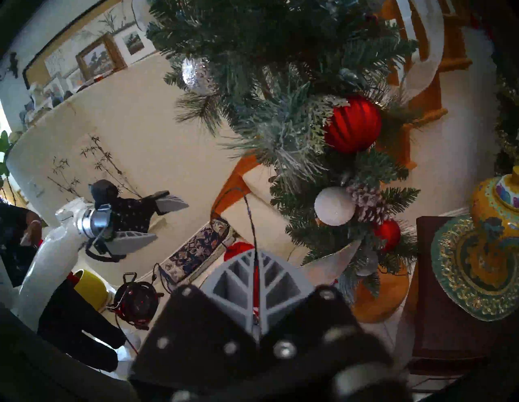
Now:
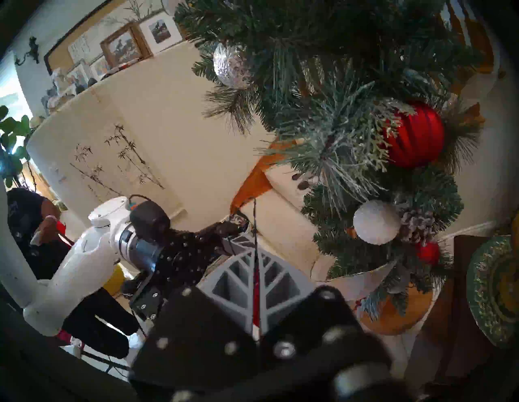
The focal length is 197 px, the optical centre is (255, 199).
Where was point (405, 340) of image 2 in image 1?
[388, 327]
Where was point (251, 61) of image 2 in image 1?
[214, 70]
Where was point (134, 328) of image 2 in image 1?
[121, 341]
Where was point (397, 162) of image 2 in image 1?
[337, 147]
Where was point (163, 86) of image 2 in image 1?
[138, 96]
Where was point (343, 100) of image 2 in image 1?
[286, 98]
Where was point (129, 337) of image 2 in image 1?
[117, 350]
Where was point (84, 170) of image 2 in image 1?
[62, 183]
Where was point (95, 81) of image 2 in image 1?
[71, 94]
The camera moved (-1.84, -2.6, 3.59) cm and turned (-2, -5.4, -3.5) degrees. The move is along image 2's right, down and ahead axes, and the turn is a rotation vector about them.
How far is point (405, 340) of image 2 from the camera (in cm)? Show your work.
Same point in image 1: (388, 327)
Lens distortion: too large to triangulate
Estimated depth ≈ 69.9 cm
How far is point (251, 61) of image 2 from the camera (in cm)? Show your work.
Same point in image 1: (214, 70)
Lens distortion: too large to triangulate
Estimated depth ≈ 24.5 cm
